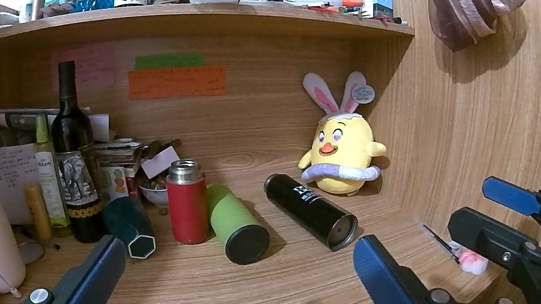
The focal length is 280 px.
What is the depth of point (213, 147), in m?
0.608
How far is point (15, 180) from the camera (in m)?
0.357
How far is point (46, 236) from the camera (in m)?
0.384
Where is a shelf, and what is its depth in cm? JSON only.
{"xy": [195, 18], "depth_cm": 35.5}
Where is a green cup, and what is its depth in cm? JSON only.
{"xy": [235, 222], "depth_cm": 37.0}
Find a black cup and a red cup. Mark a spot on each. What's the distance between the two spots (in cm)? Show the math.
Black cup: pixel (308, 212), depth ≈ 41.7 cm
Red cup: pixel (187, 204), depth ≈ 39.0 cm
Offset across the image ≈ 18.5 cm
Depth offset = 41.7 - 39.0 = 2.7 cm
Distance = √(offset across the image² + depth offset²) = √(18.5² + 2.7²) = 18.7 cm
